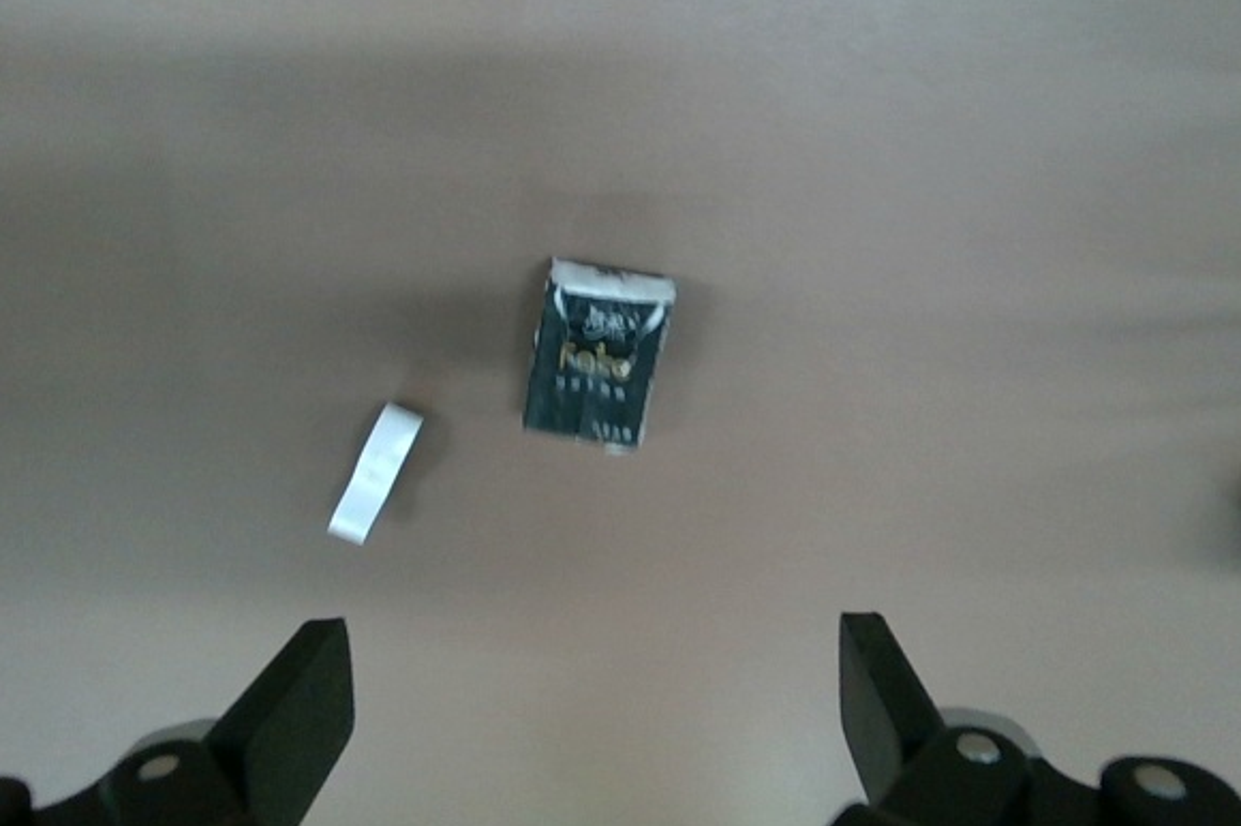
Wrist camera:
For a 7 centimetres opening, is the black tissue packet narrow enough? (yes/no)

Yes

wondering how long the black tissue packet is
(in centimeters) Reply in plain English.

The physical length of the black tissue packet comes to roughly 7.4 centimetres.

